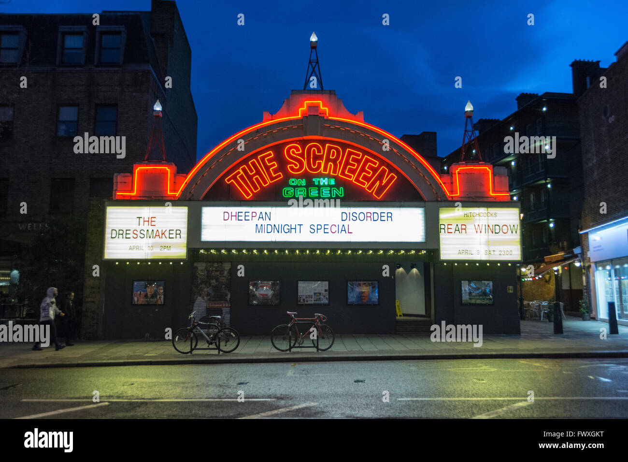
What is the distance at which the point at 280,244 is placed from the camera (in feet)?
57.5

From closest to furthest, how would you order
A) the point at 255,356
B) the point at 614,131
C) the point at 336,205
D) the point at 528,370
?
1. the point at 528,370
2. the point at 255,356
3. the point at 336,205
4. the point at 614,131

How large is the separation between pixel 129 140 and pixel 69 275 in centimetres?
832

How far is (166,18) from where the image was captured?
27.5 metres

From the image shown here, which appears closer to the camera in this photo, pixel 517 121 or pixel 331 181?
pixel 331 181

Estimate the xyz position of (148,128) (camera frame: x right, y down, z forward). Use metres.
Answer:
(-8.76, -5.43, 23.98)

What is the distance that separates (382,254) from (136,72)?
16.5 meters

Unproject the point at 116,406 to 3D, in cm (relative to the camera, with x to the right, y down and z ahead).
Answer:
(-353, 314, 810)

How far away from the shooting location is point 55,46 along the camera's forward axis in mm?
24844

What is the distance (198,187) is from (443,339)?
1134 cm

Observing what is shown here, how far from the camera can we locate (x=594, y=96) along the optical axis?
24.3 metres

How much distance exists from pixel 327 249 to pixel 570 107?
32.9 meters

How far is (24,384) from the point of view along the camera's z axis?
10.5 metres

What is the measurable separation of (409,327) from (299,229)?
20.9 feet

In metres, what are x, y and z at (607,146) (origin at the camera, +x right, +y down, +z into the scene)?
(14.92, -4.29, 23.05)

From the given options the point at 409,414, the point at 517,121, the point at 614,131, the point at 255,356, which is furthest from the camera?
the point at 517,121

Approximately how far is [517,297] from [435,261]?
3.76 meters

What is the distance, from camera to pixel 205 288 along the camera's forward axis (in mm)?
18391

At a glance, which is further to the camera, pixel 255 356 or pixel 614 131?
pixel 614 131

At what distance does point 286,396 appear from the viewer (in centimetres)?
880

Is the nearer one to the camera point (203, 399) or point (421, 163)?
point (203, 399)

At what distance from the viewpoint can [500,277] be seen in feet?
60.9

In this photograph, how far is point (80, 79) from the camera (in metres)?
24.2
